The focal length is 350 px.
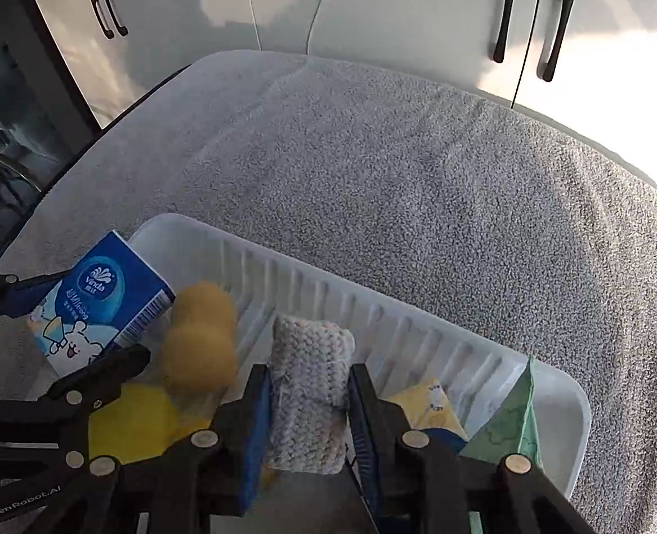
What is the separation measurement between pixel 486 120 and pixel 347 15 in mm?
237

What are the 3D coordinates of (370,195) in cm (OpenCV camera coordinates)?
(2.9, -4.9, 23.2)

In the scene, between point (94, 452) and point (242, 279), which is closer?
point (94, 452)

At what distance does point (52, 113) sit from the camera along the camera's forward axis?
77.4 cm

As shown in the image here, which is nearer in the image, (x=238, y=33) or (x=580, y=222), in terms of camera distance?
(x=580, y=222)

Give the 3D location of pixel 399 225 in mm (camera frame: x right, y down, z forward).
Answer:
(45, -26, 216)

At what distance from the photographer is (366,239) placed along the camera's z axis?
0.214 meters

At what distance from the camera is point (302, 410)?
10.5 centimetres

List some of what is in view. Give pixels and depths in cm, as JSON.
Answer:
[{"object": "green cloth", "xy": [509, 437], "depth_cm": 9.9}, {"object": "grey knitted cloth", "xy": [311, 392], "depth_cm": 10.8}]

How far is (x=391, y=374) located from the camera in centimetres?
16.7

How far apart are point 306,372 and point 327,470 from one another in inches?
1.37

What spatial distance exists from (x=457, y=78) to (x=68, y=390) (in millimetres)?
475

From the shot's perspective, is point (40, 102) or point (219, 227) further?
point (40, 102)

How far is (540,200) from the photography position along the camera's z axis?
227 mm

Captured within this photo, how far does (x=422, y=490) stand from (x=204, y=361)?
0.119 meters

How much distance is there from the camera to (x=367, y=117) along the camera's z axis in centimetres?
28.4

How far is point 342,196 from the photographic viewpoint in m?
0.233

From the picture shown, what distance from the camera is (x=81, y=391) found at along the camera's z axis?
4.24 inches
